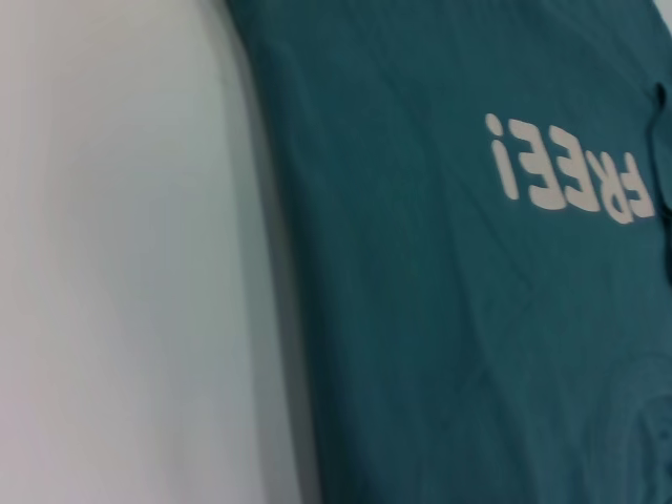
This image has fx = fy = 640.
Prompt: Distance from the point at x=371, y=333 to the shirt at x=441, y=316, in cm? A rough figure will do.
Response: about 4cm

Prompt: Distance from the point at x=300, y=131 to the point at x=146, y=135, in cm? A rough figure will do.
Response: about 6cm

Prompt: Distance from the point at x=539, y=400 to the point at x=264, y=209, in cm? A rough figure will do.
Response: about 15cm

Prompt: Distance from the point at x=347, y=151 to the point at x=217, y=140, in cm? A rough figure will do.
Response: about 5cm

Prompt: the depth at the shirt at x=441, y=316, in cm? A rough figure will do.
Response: about 25cm

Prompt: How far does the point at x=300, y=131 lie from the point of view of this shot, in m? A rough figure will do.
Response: about 0.24m

